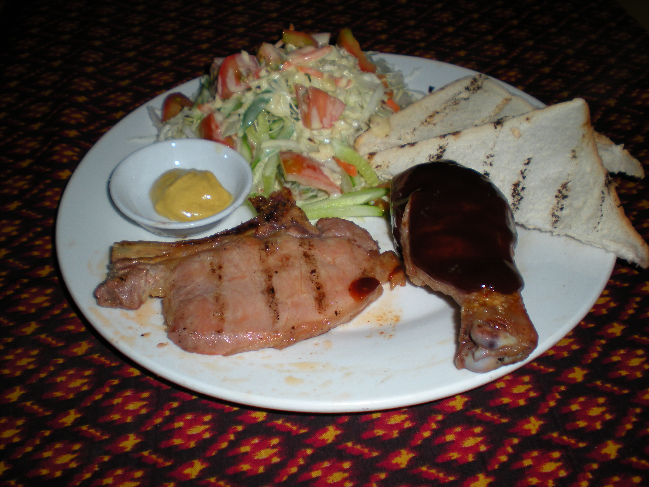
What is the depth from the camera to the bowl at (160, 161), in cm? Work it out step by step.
Edge pixels: (109, 187), (251, 187)
Real size across the view ≈ 7.4 cm
Size in pixels = 251 − 109 = 142 px
Focal length ≈ 710 px
Depth = focal length × real size / size in pixels = 710 × 7.4 / 142 = 37.0 cm
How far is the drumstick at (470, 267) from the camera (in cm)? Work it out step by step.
Edge pixels: (431, 162), (501, 366)
Real size across the view ≈ 9.6 cm
Size in pixels = √((501 − 431)² + (366 − 162)²) = 216 px
Depth = focal length × real size / size in pixels = 710 × 9.6 / 216 = 31.6 cm
